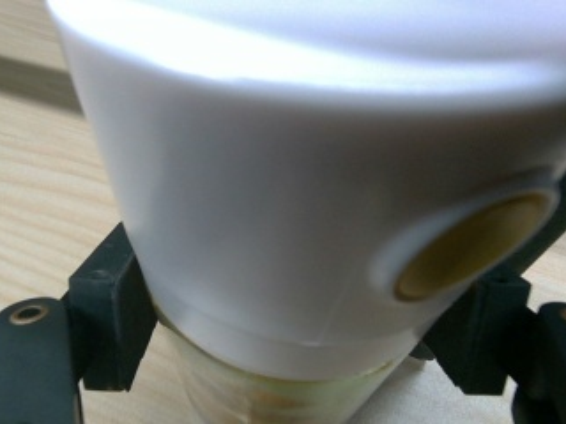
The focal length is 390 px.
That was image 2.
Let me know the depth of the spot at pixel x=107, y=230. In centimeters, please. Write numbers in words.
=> seventeen centimetres
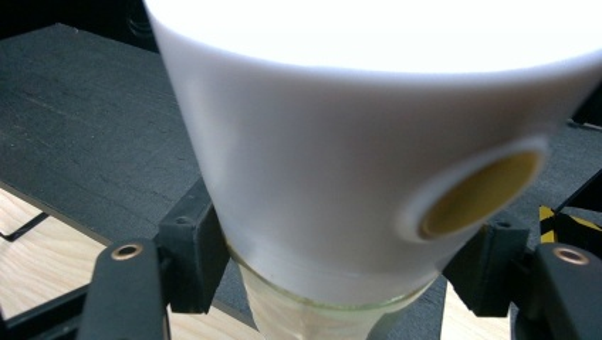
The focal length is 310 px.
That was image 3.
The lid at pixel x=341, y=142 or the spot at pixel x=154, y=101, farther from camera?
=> the spot at pixel x=154, y=101
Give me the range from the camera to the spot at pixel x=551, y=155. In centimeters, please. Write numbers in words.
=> one hundred sixty-two centimetres
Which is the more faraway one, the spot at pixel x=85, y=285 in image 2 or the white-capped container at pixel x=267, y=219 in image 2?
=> the spot at pixel x=85, y=285 in image 2
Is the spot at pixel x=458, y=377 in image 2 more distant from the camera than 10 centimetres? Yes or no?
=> no
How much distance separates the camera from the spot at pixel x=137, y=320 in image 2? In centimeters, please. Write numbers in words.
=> eight centimetres
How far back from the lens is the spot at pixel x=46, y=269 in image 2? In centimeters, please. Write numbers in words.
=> fifteen centimetres
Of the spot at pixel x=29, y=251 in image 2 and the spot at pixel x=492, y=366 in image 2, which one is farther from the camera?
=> the spot at pixel x=29, y=251 in image 2
